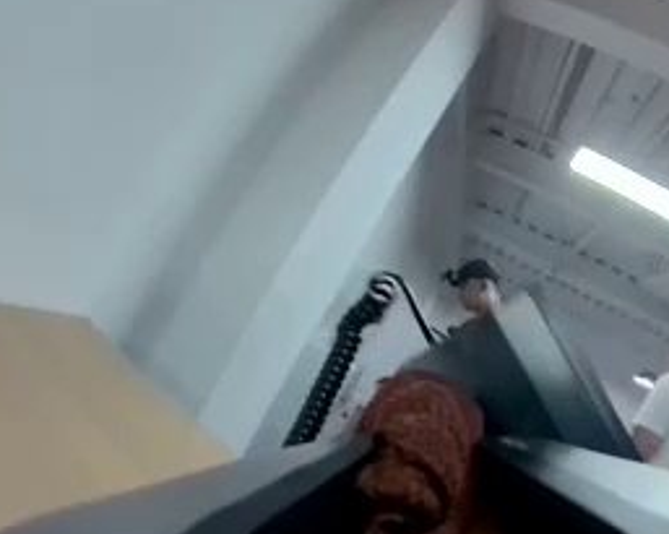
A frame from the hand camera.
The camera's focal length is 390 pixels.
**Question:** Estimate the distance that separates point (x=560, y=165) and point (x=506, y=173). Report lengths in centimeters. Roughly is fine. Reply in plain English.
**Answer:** Measured point to point, point (x=560, y=165) and point (x=506, y=173) are 51 centimeters apart.

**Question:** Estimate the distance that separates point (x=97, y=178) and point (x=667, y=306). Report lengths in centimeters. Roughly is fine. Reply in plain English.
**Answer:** Measured point to point, point (x=97, y=178) and point (x=667, y=306) are 467 centimeters apart.

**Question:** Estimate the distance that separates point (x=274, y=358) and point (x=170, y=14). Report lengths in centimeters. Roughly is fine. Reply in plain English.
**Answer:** Measured point to point, point (x=274, y=358) and point (x=170, y=14) are 103 centimeters apart.

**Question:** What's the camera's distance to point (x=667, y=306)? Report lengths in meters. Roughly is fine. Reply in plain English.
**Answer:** From the lens, point (x=667, y=306) is about 3.21 meters away.

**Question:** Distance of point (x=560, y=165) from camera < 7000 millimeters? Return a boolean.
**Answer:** true

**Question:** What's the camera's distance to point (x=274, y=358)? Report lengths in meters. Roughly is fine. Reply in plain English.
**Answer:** The z-distance from the camera to point (x=274, y=358) is 1.33 meters.

